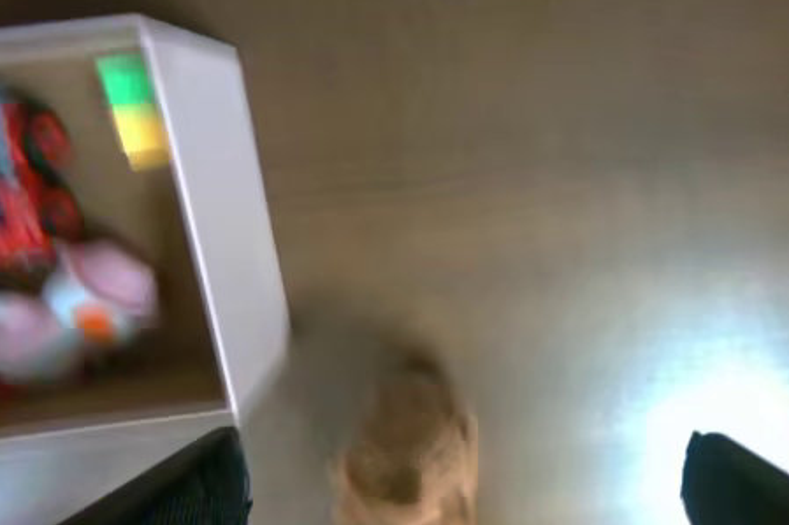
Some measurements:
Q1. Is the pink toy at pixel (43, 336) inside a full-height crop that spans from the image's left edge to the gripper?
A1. Yes

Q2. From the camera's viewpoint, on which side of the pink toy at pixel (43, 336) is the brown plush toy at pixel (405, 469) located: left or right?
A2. Right

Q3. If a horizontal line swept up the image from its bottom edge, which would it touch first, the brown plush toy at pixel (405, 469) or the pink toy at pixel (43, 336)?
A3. The brown plush toy

